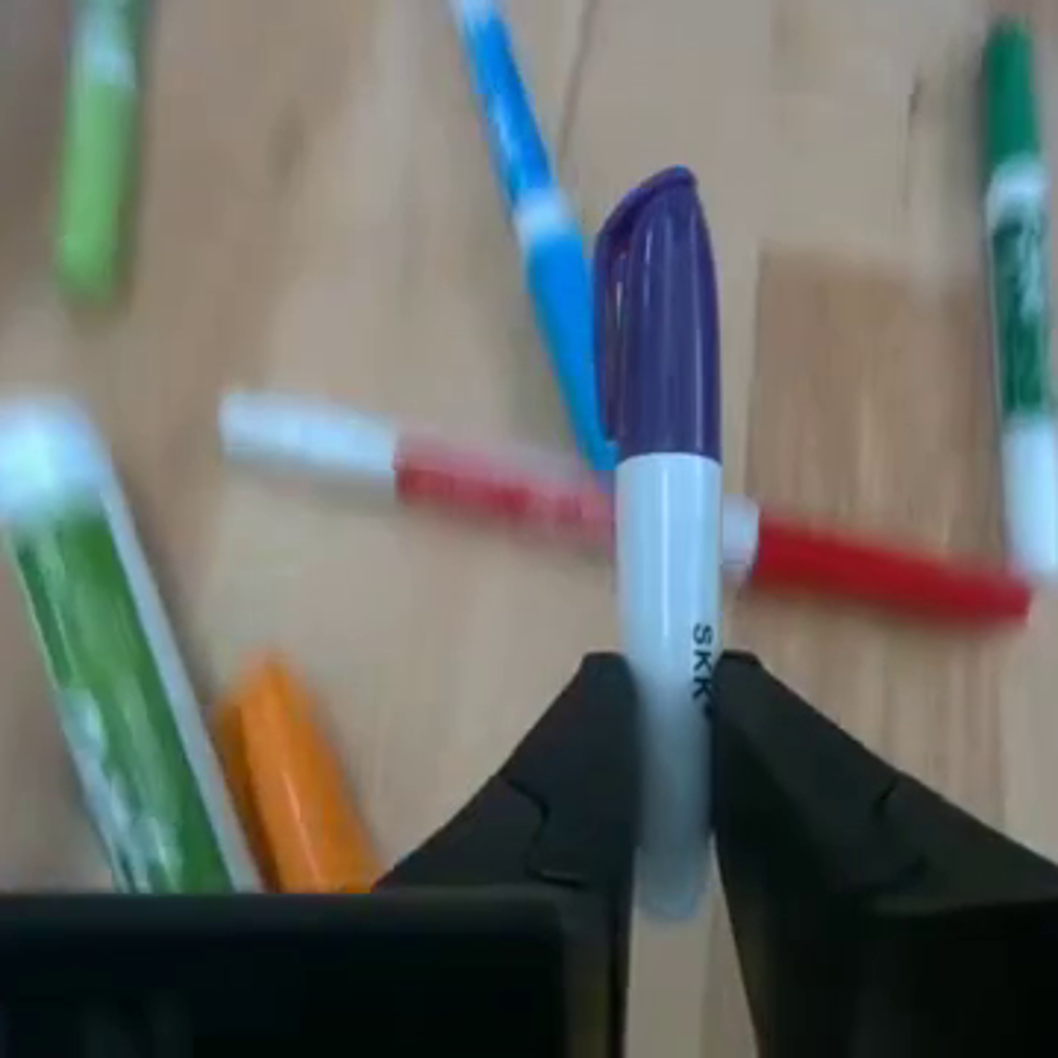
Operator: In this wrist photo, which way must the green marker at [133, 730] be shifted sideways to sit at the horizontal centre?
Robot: Right.
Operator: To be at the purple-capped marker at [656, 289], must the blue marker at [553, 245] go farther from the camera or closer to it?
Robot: Closer.
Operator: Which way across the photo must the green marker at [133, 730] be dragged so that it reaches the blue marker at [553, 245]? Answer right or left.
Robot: Right.
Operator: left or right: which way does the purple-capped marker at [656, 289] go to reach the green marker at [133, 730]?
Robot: Left.
